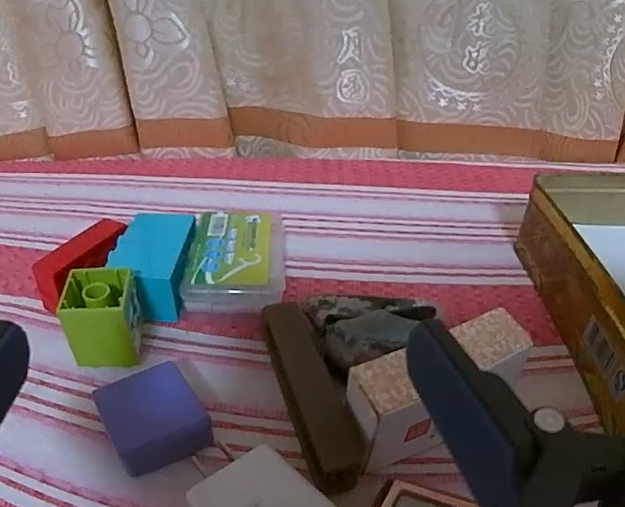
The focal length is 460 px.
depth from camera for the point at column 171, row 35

~32.7 cm

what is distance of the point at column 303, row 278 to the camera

~27.2 cm

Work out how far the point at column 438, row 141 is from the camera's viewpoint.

~41.7 cm

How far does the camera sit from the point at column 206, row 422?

~16.7 cm

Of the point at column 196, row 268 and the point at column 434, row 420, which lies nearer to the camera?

the point at column 434, row 420

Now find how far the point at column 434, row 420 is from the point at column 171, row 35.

~34.4 cm

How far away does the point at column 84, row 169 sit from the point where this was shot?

~38.6 cm

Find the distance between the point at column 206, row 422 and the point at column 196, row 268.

~9.3 cm

